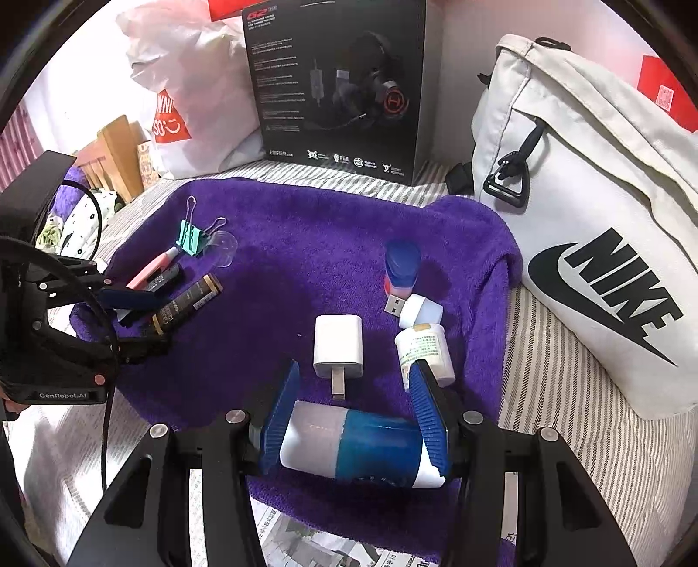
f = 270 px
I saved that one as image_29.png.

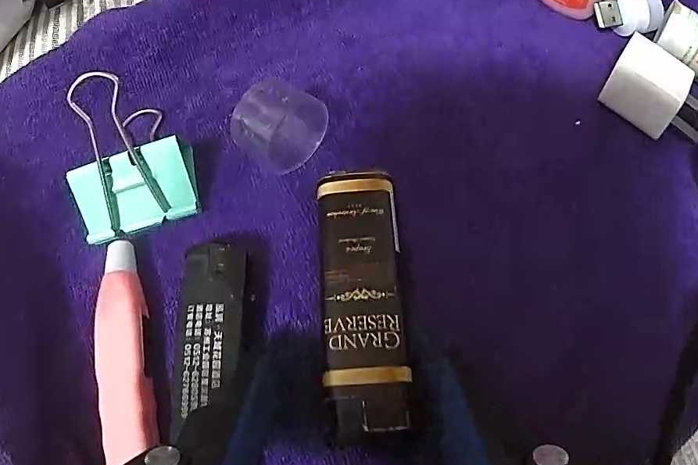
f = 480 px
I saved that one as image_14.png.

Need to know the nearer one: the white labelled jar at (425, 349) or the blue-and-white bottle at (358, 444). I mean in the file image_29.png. The blue-and-white bottle
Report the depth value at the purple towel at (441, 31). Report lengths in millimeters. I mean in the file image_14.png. 181 mm
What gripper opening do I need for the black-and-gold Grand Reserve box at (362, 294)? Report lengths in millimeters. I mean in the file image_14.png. 22 mm
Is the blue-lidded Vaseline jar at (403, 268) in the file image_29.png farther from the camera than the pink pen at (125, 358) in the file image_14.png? Yep
